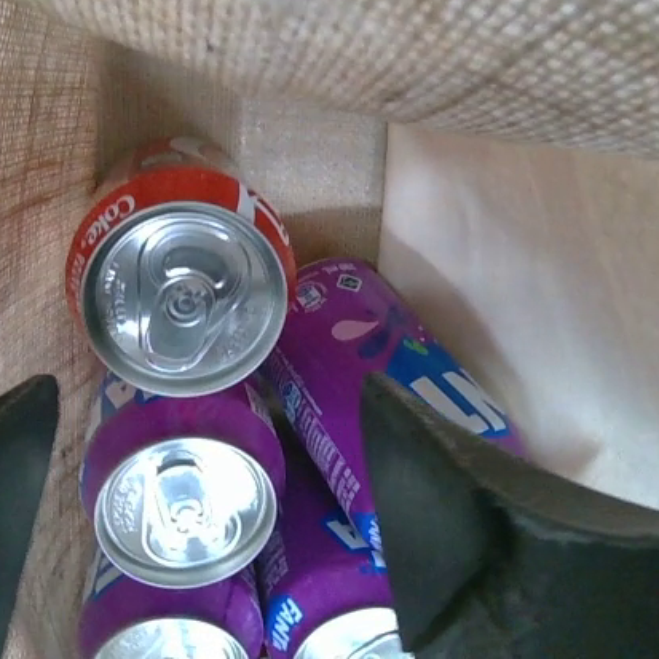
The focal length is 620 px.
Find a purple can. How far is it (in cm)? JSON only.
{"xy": [130, 618], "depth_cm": 19.8}
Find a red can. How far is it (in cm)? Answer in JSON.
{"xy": [179, 288], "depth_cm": 16.0}
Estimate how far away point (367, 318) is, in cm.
23.3
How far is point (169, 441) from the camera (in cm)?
17.7
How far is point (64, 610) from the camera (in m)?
0.228
